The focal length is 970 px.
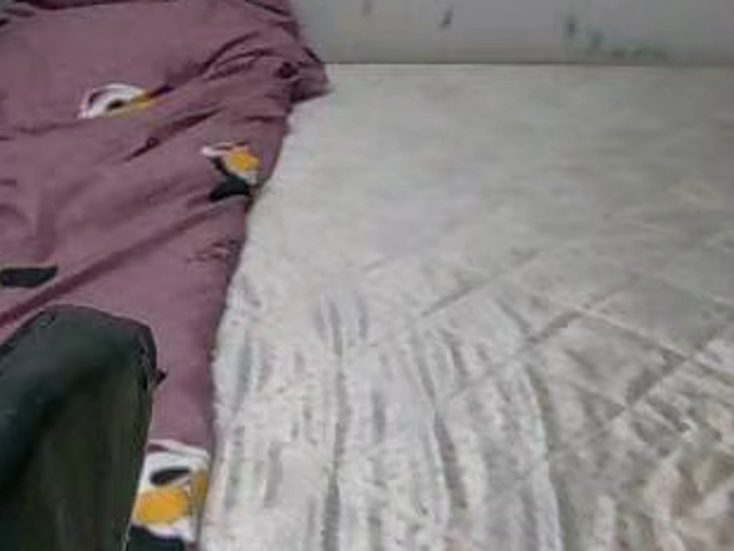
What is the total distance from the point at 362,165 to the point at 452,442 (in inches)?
18.92

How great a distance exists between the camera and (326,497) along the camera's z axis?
23.70 inches

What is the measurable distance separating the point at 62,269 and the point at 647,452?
485 mm

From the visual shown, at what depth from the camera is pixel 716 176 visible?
3.383ft

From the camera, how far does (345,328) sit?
0.77 m

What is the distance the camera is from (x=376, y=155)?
108.9 centimetres

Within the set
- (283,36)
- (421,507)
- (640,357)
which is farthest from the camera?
(283,36)

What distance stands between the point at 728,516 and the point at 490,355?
8.56 inches

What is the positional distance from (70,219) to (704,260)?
571mm

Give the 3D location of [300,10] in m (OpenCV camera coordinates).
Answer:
(-0.094, -0.377, 1.382)

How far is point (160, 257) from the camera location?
830mm

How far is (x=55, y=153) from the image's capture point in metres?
1.01

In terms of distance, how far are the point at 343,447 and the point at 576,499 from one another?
15.5cm

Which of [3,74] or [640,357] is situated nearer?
[640,357]

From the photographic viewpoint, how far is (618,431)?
2.141 feet

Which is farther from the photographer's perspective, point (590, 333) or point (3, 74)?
point (3, 74)

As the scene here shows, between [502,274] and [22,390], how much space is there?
2.562ft

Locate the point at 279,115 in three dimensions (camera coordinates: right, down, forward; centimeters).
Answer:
(-10.2, -18.7, 113.7)

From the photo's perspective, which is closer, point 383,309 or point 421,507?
point 421,507

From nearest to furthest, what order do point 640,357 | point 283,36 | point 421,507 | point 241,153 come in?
1. point 421,507
2. point 640,357
3. point 241,153
4. point 283,36

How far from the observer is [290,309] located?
79.7 centimetres

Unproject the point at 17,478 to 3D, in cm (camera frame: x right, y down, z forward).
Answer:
(-2.5, 1.4, 6.9)

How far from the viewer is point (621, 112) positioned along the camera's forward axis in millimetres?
1209
